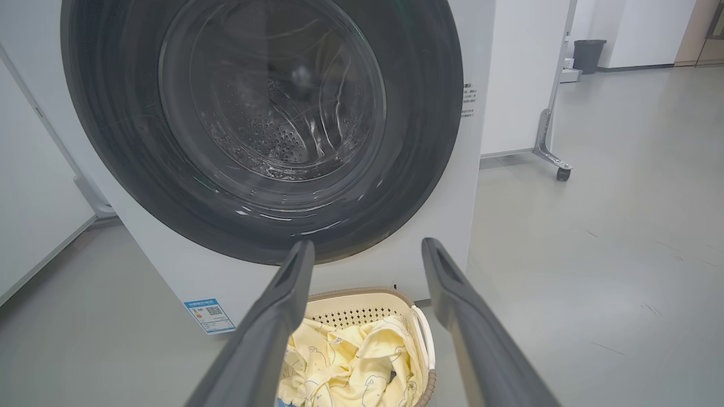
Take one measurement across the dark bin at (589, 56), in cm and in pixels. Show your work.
Physical size ~ 30.7 cm
Endpoints: (588, 74), (590, 40)
Size in the image = sqrt((590 - 588)**2 + (74 - 40)**2) = 34 px
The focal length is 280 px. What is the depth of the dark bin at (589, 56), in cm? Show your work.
Depth = focal length * physical size / size in the image = 280 * 30.7 / 34 = 252.8 cm
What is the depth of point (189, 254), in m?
0.497
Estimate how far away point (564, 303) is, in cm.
61.8
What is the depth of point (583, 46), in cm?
245.9
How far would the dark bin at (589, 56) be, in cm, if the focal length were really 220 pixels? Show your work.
Depth = focal length * physical size / size in the image = 220 * 30.7 / 34 = 198.6 cm
